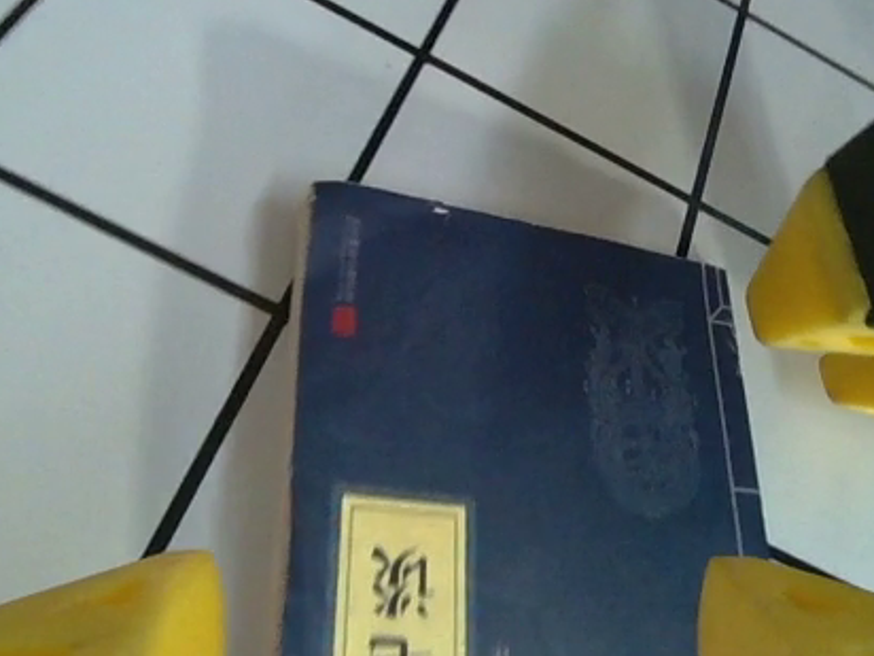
Q: What is the forward (approach-axis) distance from the jaw tips to the book at <525, 476>?
A) 7.7 inches
B) 3.7 inches
A: B) 3.7 inches
Q: Is the book at <525, 476> located on the left relative to the gripper in this image?
A) No
B) Yes
A: A) No
